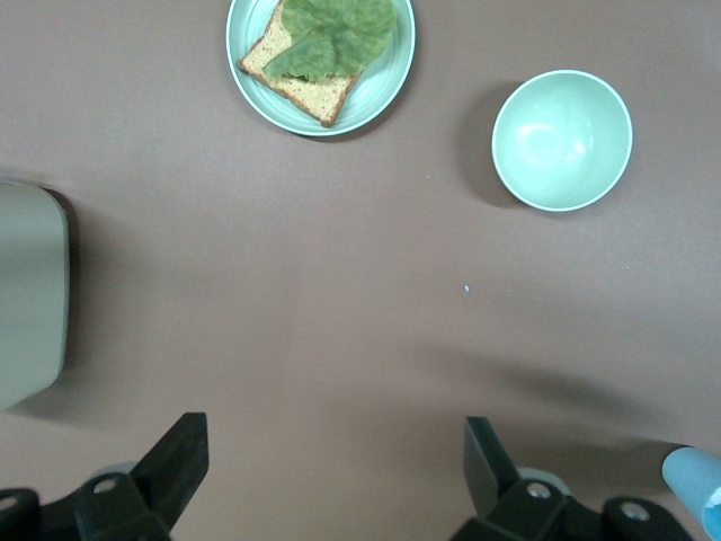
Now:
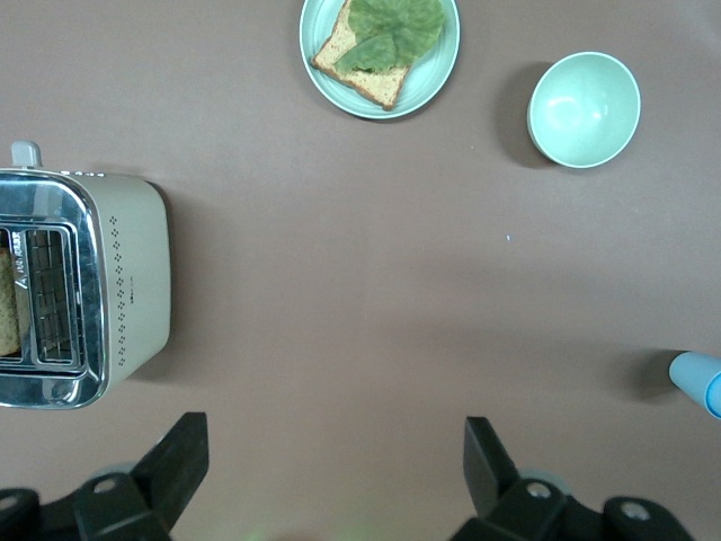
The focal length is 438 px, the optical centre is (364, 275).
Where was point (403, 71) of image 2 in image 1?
[346, 82]
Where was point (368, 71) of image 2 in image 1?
[303, 79]
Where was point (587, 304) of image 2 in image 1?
[561, 377]
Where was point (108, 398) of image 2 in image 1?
out of view
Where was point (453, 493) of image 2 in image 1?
out of view
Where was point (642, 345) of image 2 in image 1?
[628, 433]
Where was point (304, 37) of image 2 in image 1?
[233, 37]
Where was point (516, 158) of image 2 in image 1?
[480, 193]
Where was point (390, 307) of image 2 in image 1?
[320, 358]
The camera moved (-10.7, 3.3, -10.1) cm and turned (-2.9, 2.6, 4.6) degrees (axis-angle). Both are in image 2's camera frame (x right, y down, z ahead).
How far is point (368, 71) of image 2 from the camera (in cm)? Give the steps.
Match in image 1: (303, 79)
Lens distortion: small
Corrected for the turn = (303, 79) rotated by (2.9, -2.6, -4.6) degrees = (264, 57)
Parallax in x = 264 - 368 = -104 px
Pixels from centre = 264 - 364 = -100 px
Depth = (focal length * move right - pixels from centre * move ahead) / parallax = (438 * (-10.7) - (-100) * (-10.1)) / (-104) = (-4686.6 - 1010) / (-104) = -5696.6 / (-104) = 54.8 cm
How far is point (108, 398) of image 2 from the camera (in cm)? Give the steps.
Match in image 1: out of view, so can't triangulate
Depth by eye ≈ 65.2 cm
